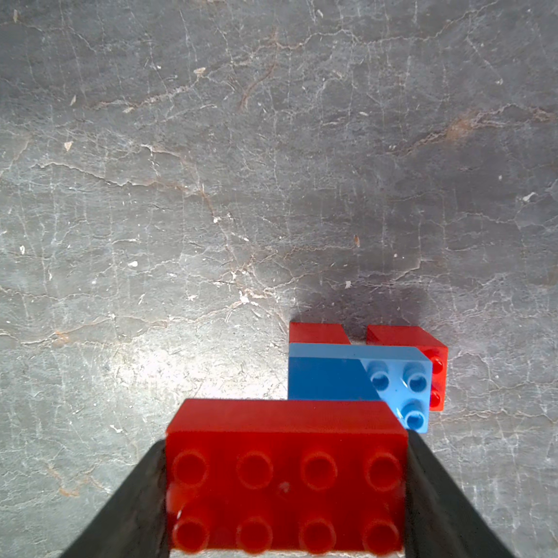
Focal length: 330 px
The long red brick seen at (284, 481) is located 0.8 centimetres from the end effector's fingertips.
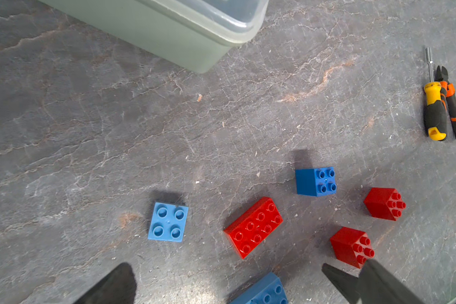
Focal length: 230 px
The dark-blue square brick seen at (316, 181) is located 20.2 centimetres from the end effector's fingertips.
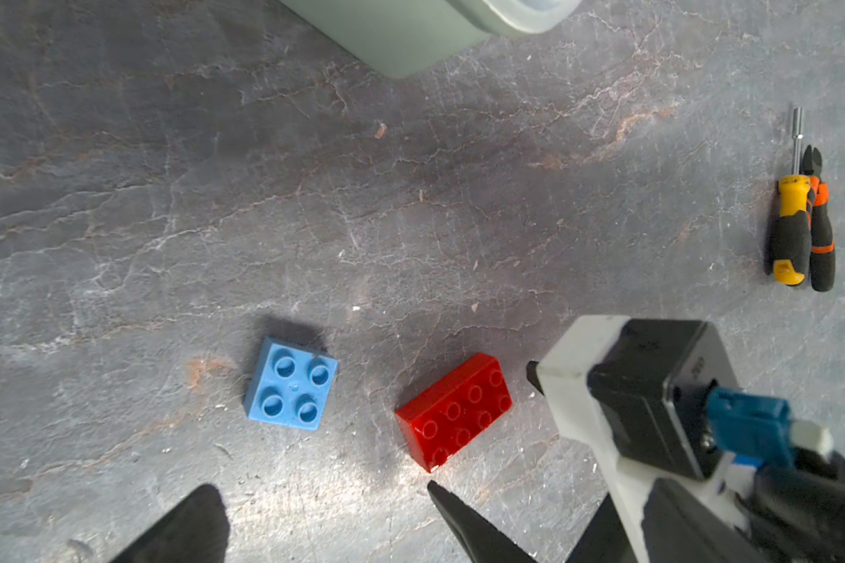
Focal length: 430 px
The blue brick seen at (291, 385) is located 11.6 centimetres from the end effector's fingertips.
